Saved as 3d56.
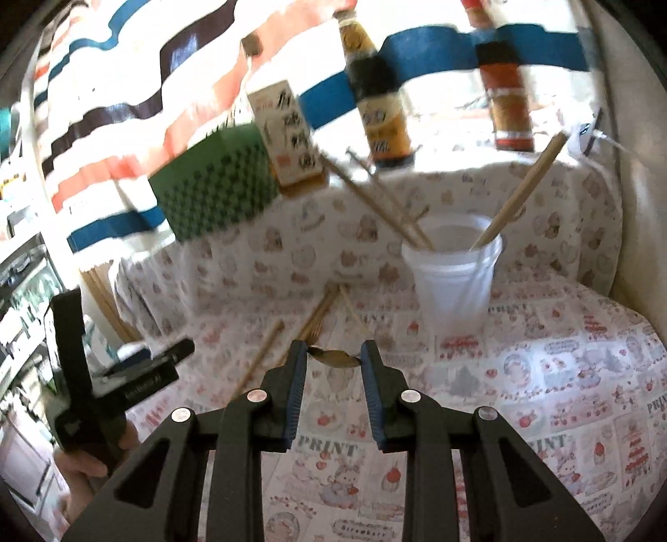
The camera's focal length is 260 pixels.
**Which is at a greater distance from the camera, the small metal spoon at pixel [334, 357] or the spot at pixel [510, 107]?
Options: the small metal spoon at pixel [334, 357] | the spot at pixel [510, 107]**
the spot at pixel [510, 107]

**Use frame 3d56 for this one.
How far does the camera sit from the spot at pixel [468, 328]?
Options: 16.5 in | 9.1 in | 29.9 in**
9.1 in

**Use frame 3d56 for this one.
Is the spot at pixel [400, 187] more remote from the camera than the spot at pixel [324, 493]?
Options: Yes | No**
Yes

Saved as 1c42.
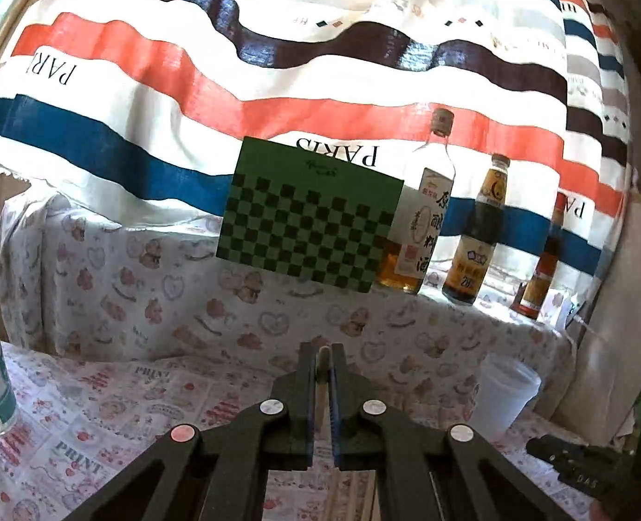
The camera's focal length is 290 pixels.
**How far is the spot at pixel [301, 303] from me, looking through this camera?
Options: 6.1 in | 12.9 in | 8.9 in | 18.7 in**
12.9 in

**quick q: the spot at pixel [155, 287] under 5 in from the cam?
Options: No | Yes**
No

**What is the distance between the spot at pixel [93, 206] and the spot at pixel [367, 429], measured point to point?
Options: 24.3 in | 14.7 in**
14.7 in

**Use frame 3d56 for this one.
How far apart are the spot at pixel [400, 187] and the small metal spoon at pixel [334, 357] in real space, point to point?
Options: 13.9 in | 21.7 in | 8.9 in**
8.9 in

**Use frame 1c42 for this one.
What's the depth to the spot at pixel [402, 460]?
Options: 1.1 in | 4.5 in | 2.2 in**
2.2 in

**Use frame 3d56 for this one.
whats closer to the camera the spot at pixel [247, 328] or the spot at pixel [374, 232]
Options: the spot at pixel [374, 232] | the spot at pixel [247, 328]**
the spot at pixel [374, 232]

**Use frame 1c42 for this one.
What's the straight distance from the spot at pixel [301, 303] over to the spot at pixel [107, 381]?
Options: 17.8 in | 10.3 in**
10.3 in

